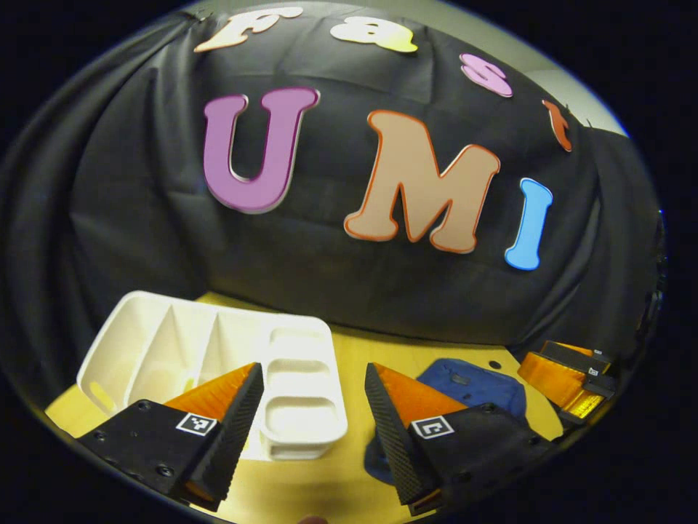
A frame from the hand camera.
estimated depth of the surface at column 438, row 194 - 18.3 inches
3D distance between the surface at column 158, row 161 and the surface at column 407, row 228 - 25.3 inches
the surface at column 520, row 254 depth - 19.2 inches
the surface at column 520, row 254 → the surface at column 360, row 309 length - 18.5 inches
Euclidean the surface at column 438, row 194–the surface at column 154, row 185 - 27.0 inches
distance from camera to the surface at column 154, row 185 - 16.0 inches
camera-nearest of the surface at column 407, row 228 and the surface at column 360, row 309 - The surface at column 407, row 228
